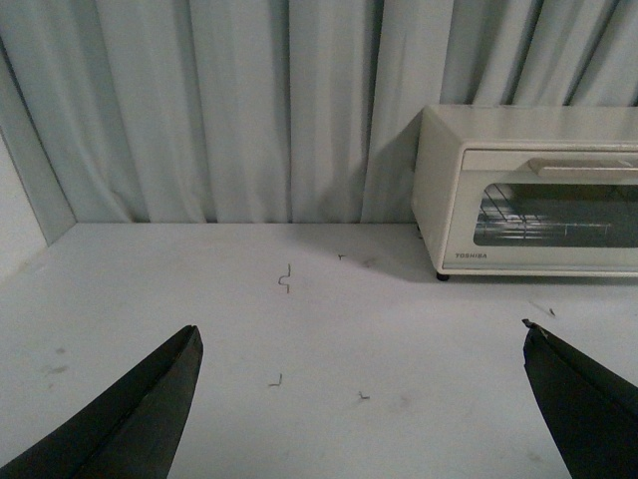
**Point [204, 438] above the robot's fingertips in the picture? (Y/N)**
N

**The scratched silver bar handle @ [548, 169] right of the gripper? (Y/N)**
Y

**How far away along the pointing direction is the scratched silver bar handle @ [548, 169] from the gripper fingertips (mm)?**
Approximately 324 millimetres

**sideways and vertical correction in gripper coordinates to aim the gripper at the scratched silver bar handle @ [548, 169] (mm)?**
235 millimetres right, then 70 millimetres down

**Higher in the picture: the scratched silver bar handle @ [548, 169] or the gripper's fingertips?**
The scratched silver bar handle @ [548, 169]

